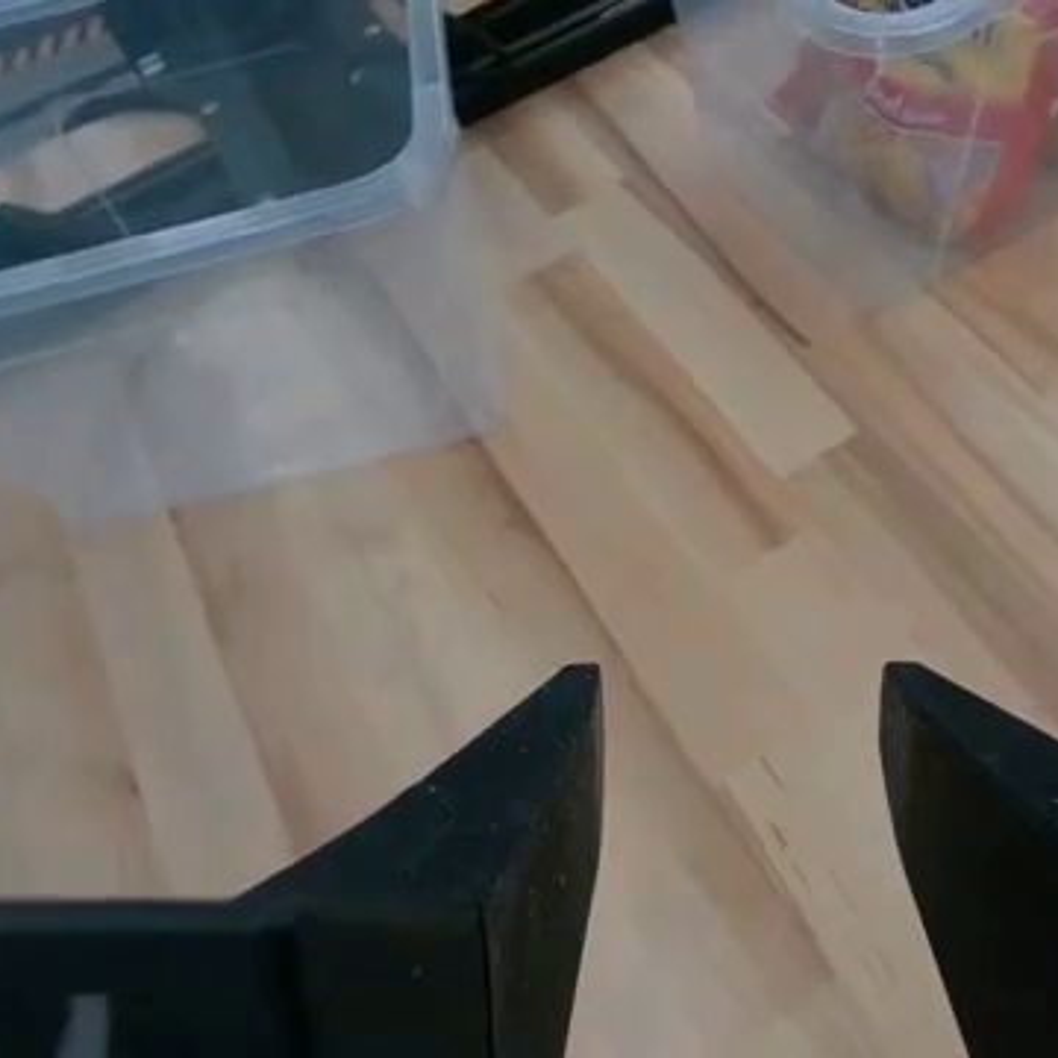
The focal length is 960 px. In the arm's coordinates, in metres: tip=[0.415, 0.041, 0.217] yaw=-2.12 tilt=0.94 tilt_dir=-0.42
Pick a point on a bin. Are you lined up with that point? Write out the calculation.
Bin: at (915, 119)
Where the gripper would land, going straight down: (823, 978)
Error right in the image ≈ 0.061 m
Error up in the image ≈ 0.273 m
Image right, in the arm's axes = (cos(yaw), sin(yaw)) = (cos(-2.12), sin(-2.12)) = (-0.522, -0.853)
Image up, in the arm's axes = (-sin(yaw), cos(yaw)) = (0.853, -0.522)
Move = error right × image right + error up × image up = 0.061 × (-0.522, -0.853) + 0.273 × (0.853, -0.522) = (0.201, -0.195) m
Target = tip + move = (0.415, 0.041) + (0.201, -0.195) = (0.616, -0.154) m
Length of the move = √(0.201² + (-0.195)²) = 0.280 m
Lined up (within 0.02 m)? 0.280 ≥ 0.02, so no
